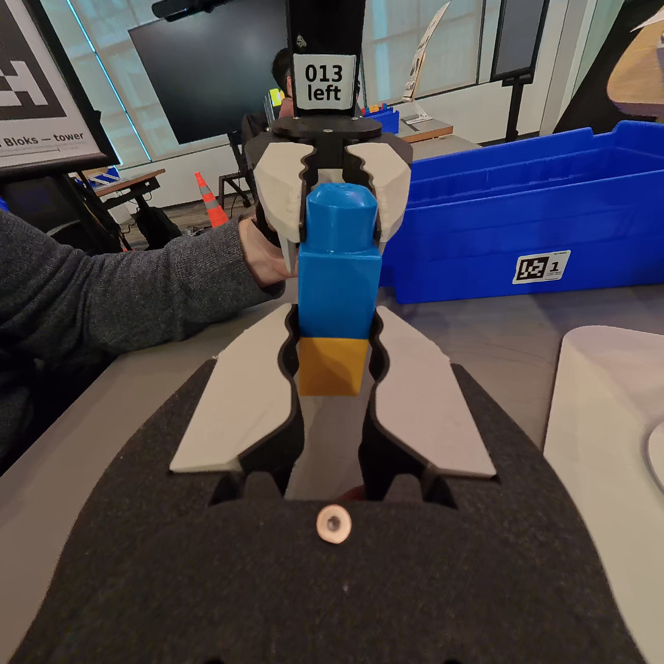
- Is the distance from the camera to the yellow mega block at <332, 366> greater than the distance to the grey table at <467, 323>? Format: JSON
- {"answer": false}
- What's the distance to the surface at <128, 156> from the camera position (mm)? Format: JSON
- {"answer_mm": 4606}
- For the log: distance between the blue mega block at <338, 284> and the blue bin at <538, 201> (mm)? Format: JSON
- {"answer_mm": 204}
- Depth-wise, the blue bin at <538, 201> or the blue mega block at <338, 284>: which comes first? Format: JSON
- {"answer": "blue mega block"}
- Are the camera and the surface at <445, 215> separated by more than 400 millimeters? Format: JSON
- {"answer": false}
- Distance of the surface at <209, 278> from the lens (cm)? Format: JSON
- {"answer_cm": 30.1}
